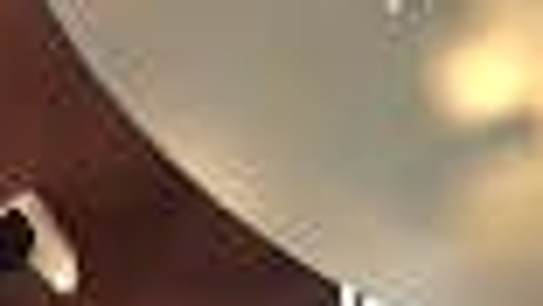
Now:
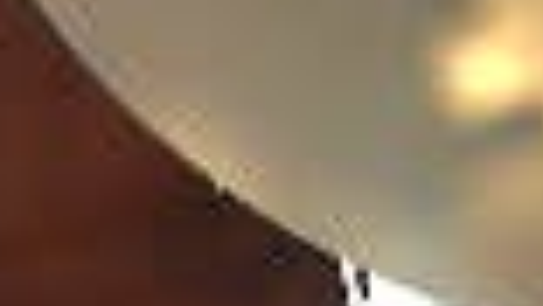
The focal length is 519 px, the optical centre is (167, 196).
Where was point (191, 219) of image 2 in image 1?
[191, 232]
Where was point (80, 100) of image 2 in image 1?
[87, 107]
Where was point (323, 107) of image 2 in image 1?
[327, 133]
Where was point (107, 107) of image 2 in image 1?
[115, 115]
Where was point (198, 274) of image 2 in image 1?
[198, 284]
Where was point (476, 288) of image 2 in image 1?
out of view
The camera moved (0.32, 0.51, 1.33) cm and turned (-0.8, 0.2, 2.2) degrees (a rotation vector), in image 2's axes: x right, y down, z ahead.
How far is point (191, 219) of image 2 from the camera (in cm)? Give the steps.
In image 1: (191, 232)
Lens distortion: small
Corrected for the turn = (191, 232) rotated by (0.8, -0.2, -2.2) degrees = (190, 224)
Shift in y = 224 - 219 = 5 px, too small to triangulate
Estimated depth ~ 117.7 cm
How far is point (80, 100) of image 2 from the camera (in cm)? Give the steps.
In image 1: (87, 107)
Lens distortion: small
Corrected for the turn = (87, 107) rotated by (0.8, -0.2, -2.2) degrees = (81, 103)
Shift in y = 103 - 100 = 3 px, too small to triangulate
Estimated depth ~ 119.4 cm
